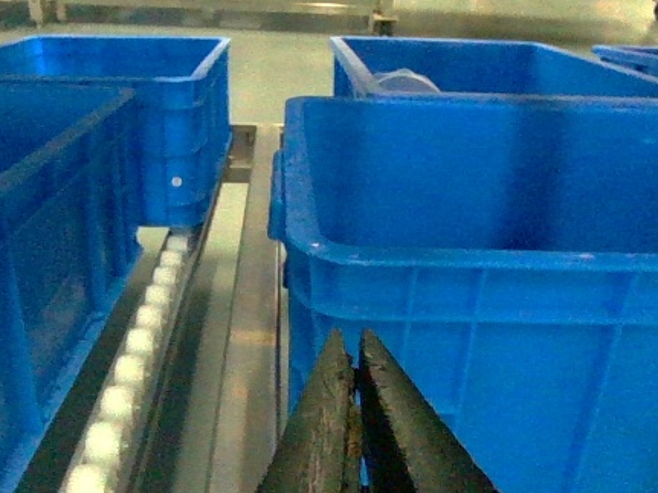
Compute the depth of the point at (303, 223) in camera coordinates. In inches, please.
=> 10.7 in from the camera.
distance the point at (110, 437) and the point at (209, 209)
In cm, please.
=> Best guess: 36.8 cm.
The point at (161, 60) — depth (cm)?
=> Close to 93.4 cm.
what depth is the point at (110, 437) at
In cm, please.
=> Close to 38.0 cm.
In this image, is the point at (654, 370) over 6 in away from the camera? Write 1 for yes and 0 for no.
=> 1
